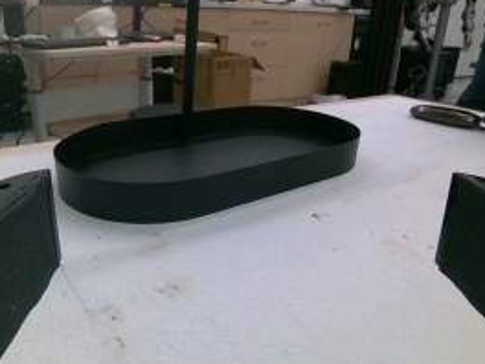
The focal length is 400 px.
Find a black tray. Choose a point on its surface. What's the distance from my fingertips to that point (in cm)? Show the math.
Where the fingertips would meet: pixel (241, 191), depth ~ 11.4 cm
Black tray: pixel (232, 175), depth ~ 28.7 cm
Ahead = object depth - fingertip depth = 28.7 - 11.4 = 17.3 cm
Right of the fingertips ~ 0.8 cm
Down from the fingertips ~ 0.0 cm
Straight-line distance = sqrt(ahead**2 + right**2 + down**2) = sqrt(17.3**2 + 0.8**2 + 0.0**2) = 17.3 cm
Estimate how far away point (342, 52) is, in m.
3.323
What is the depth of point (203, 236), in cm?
26.1
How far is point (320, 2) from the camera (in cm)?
330.8
